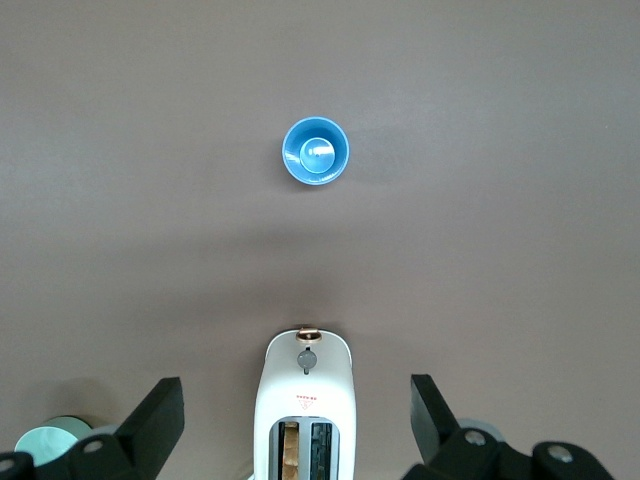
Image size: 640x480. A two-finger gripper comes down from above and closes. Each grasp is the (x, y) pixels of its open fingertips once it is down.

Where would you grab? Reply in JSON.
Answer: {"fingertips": [[281, 143], [333, 184]]}

